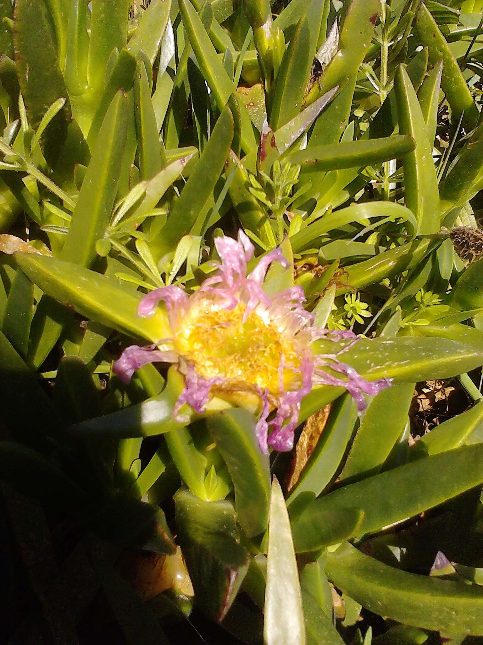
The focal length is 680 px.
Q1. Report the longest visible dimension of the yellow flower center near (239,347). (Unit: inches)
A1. 1.5

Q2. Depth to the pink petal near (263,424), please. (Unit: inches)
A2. 7.3

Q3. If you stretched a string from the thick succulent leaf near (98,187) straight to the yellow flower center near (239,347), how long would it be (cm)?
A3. 6.3

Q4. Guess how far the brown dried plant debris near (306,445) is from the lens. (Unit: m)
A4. 0.239

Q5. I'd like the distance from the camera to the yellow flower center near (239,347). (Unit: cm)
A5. 20.8

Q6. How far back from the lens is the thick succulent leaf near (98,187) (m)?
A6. 0.199

